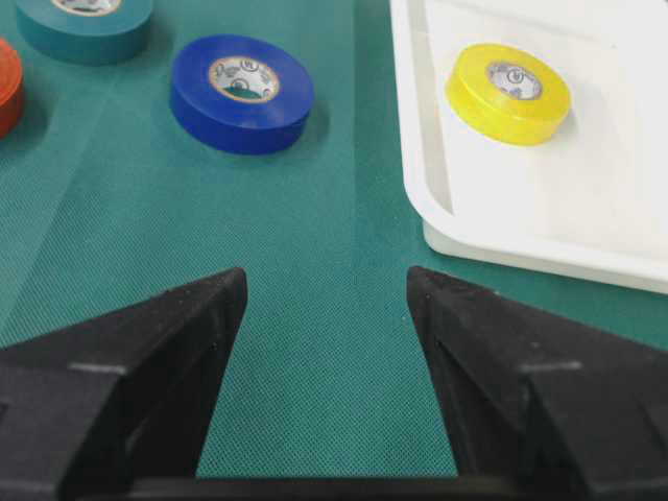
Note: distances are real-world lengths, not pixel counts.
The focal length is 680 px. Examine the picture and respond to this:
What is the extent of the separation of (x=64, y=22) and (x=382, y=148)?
177mm

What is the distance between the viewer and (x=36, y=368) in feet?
0.287

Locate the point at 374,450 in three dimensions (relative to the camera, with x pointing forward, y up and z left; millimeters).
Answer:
(262, -73, -17)

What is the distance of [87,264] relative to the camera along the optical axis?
0.283m

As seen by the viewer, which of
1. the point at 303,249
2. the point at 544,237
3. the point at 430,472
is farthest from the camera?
the point at 544,237

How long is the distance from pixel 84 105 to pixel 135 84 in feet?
0.106

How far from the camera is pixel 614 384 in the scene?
82 millimetres

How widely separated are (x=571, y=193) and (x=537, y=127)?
43mm

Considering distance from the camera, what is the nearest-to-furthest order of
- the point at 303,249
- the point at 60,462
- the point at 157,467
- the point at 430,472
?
the point at 60,462 < the point at 157,467 < the point at 430,472 < the point at 303,249

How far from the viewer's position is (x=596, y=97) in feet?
1.503

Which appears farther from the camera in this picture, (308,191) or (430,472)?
(308,191)

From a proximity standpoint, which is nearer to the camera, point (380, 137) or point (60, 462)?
point (60, 462)

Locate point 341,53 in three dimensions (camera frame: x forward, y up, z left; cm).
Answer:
(42.1, 12.8, -0.7)

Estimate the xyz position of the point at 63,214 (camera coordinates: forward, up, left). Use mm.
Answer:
(296, 20, 116)

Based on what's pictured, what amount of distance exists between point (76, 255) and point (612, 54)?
0.410 meters

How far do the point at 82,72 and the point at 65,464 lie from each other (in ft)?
1.045

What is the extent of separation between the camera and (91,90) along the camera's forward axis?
0.348 metres

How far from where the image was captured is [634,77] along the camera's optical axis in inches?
19.17

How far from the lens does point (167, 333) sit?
10.5 centimetres

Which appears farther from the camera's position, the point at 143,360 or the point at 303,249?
the point at 303,249

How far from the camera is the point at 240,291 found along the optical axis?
15.5cm

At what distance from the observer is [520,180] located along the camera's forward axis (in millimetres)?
384

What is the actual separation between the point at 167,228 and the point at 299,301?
0.223 ft
